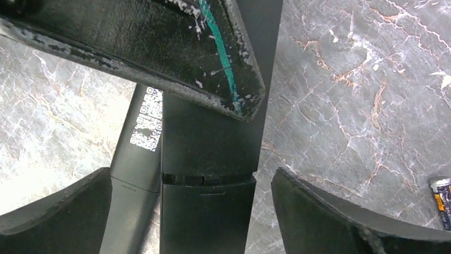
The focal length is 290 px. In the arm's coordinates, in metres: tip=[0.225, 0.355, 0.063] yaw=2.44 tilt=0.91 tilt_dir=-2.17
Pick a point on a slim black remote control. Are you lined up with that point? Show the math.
Slim black remote control: pixel (206, 246)
Spot straight below the gripper: (191, 172)
Offset right in the picture ≈ 0.010 m
Offset up in the picture ≈ -0.027 m
Picture right, in the arm's axes = (cos(yaw), sin(yaw)) = (cos(2.44), sin(2.44)) = (-0.764, 0.645)
Picture up, in the arm's axes = (-sin(yaw), cos(yaw)) = (-0.645, -0.764)
Move = offset right × picture right + offset up × picture up = 0.010 × (-0.764, 0.645) + (-0.027) × (-0.645, -0.764) = (0.010, 0.027) m
Target = tip + move = (0.225, 0.355) + (0.010, 0.027) = (0.235, 0.382) m
Distance to move = √(0.010² + 0.027²) = 0.029 m
Lined up (within 0.02 m)? 0.029 ≥ 0.02, so no
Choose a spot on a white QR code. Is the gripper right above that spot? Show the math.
White QR code: pixel (147, 123)
Spot straight below the gripper: (191, 172)
Offset right in the picture ≈ -0.036 m
Offset up in the picture ≈ 0.029 m
Picture right, in the arm's axes = (cos(yaw), sin(yaw)) = (cos(2.44), sin(2.44)) = (-0.764, 0.645)
Picture up, in the arm's axes = (-sin(yaw), cos(yaw)) = (-0.645, -0.764)
Move = offset right × picture right + offset up × picture up = -0.036 × (-0.764, 0.645) + 0.029 × (-0.645, -0.764) = (0.009, -0.045) m
Target = tip + move = (0.225, 0.355) + (0.009, -0.045) = (0.234, 0.310) m
Distance to move = √(0.009² + (-0.045)²) = 0.046 m
Lined up (within 0.02 m)? 0.046 ≥ 0.02, so no
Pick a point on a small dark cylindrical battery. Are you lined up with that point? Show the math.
Small dark cylindrical battery: pixel (446, 204)
Spot straight below the gripper: (191, 172)
Offset right in the picture ≈ 0.151 m
Offset up in the picture ≈ -0.022 m
Picture right, in the arm's axes = (cos(yaw), sin(yaw)) = (cos(2.44), sin(2.44)) = (-0.764, 0.645)
Picture up, in the arm's axes = (-sin(yaw), cos(yaw)) = (-0.645, -0.764)
Move = offset right × picture right + offset up × picture up = 0.151 × (-0.764, 0.645) + (-0.022) × (-0.645, -0.764) = (-0.101, 0.114) m
Target = tip + move = (0.225, 0.355) + (-0.101, 0.114) = (0.124, 0.469) m
Distance to move = √((-0.101)² + 0.114²) = 0.152 m
Lined up (within 0.02 m)? 0.152 ≥ 0.02, so no
